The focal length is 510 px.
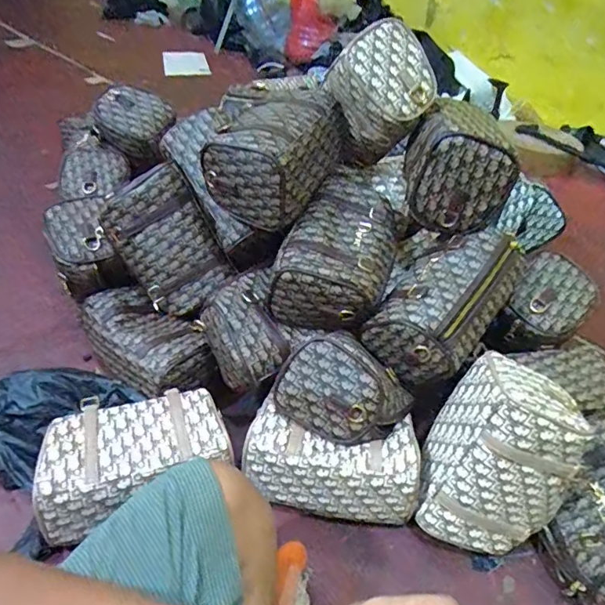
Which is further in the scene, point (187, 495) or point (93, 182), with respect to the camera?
point (93, 182)

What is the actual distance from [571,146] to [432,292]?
148.0 centimetres

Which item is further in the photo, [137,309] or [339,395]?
[137,309]

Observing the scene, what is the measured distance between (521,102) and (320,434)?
195.0 centimetres

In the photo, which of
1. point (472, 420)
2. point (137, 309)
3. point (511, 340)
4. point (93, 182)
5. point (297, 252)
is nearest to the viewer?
point (472, 420)

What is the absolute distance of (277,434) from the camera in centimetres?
64.6

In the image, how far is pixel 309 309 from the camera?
2.324ft

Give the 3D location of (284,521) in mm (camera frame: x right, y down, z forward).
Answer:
(-25, 300, 692)

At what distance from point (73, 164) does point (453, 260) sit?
721mm

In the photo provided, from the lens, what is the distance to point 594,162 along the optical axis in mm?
1742

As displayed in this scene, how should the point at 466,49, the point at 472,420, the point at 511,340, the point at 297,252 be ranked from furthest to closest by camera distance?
the point at 466,49 > the point at 511,340 > the point at 297,252 > the point at 472,420

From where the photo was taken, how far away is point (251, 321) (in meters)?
0.699

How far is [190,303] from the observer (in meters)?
0.824

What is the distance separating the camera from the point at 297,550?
57.5 centimetres

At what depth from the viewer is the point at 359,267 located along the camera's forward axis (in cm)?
67.6

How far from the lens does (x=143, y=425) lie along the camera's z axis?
0.648 meters

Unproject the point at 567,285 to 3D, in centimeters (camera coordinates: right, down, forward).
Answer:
(40.1, -2.5, 76.5)

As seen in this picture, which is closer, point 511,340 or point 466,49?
point 511,340

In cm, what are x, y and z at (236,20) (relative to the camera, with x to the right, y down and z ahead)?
(-31.6, -134.4, 241.8)

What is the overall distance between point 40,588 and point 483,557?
0.551m

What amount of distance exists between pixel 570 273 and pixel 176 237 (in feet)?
2.009

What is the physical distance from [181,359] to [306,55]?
6.576 feet

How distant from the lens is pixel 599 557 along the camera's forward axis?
0.594m
